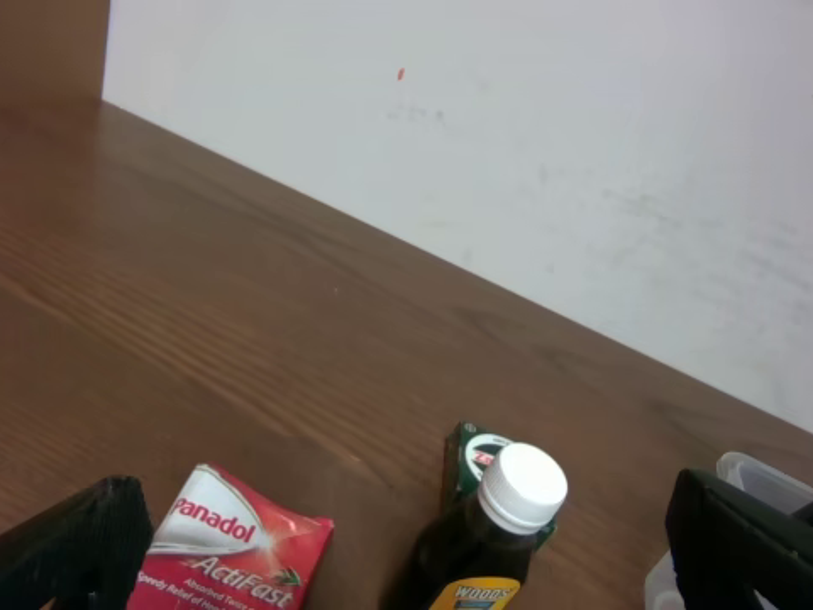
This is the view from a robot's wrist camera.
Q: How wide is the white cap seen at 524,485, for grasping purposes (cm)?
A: approx. 2.8 centimetres
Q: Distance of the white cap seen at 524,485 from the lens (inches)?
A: approx. 8.0 inches
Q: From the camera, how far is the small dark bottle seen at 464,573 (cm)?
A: approx. 21.7 centimetres
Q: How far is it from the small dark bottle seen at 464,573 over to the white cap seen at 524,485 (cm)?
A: approx. 4.6 centimetres
